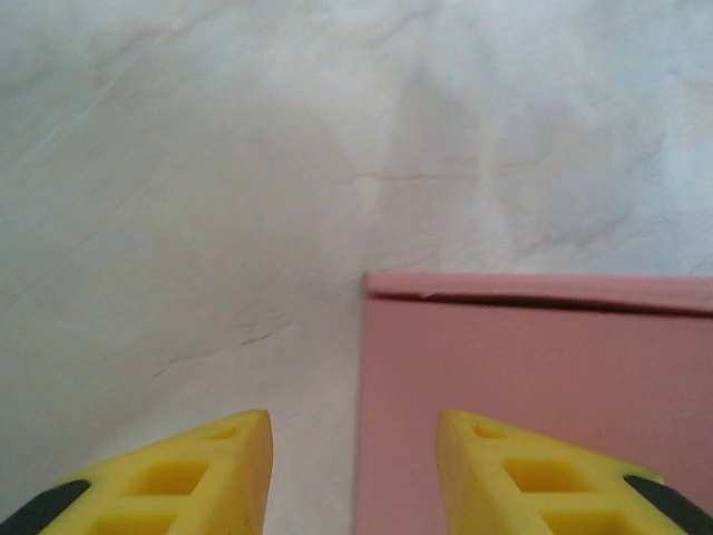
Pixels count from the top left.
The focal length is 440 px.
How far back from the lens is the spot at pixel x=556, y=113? Approx. 22.9 centimeters.
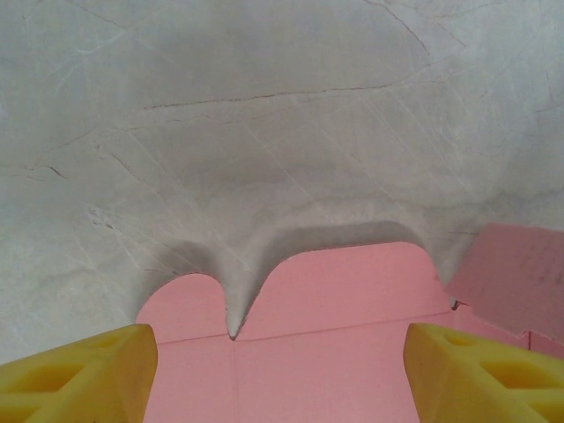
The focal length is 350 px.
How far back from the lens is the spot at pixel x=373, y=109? Approx. 14.4 centimeters.
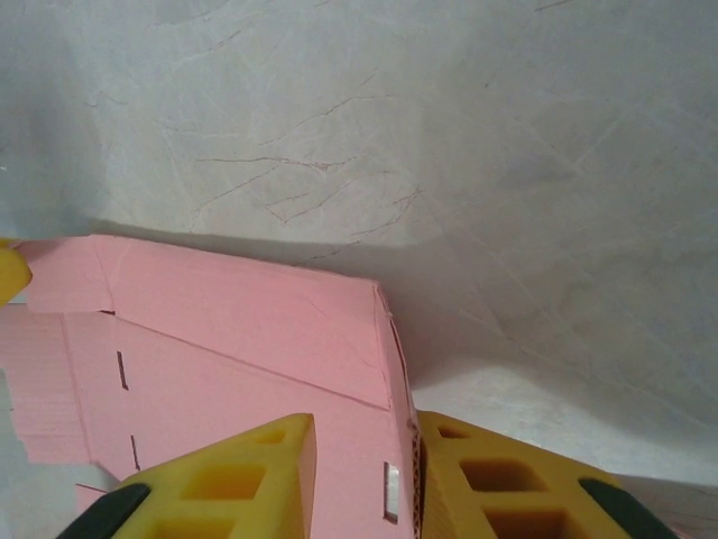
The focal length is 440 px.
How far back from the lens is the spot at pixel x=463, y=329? Approx. 10.7 centimeters.
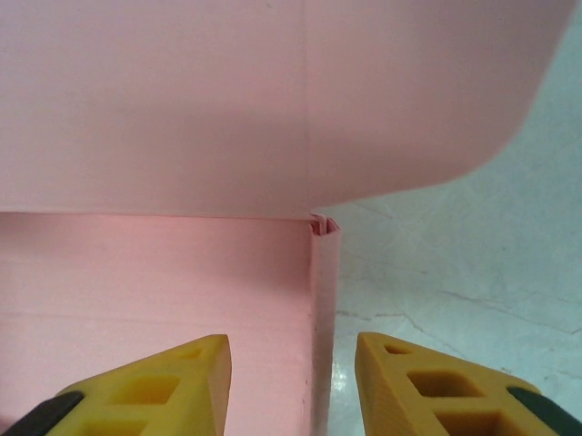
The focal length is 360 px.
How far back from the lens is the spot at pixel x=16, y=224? Approx. 13.9 centimeters.
